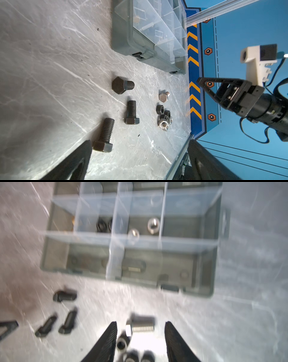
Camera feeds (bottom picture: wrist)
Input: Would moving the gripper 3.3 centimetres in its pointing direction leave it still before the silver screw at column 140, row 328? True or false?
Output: true
